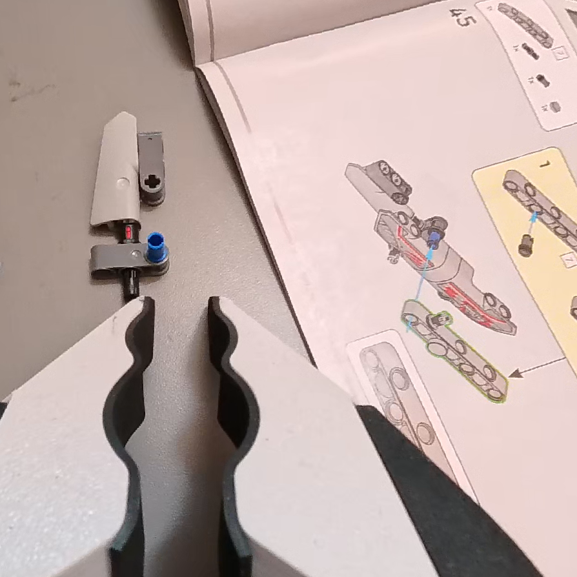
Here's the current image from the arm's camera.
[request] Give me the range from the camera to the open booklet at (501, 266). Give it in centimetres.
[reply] 17.9cm
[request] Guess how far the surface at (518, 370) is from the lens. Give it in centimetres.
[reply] 16.6cm
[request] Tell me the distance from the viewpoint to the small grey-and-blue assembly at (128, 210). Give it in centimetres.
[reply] 15.3cm
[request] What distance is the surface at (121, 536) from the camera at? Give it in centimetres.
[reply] 6.4cm
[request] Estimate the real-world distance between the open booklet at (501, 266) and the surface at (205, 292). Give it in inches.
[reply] 3.6in
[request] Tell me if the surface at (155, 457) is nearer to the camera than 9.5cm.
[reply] no
